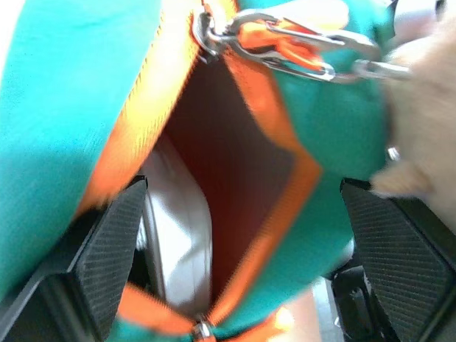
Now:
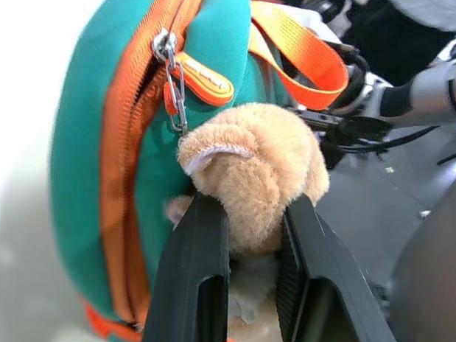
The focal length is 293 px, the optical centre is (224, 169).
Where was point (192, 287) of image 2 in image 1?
on the gripper
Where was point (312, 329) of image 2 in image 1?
on the gripper
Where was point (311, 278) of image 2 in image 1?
on the gripper
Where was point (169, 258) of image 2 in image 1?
on the gripper
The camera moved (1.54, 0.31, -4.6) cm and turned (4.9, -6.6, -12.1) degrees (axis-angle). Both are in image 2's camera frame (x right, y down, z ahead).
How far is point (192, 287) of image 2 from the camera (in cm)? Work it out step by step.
Match in image 1: it moves with the camera, so can't triangulate
Depth: about 5.9 cm
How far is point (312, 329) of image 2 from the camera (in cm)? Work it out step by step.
Match in image 1: it moves with the camera, so can't triangulate
Depth: about 6.6 cm
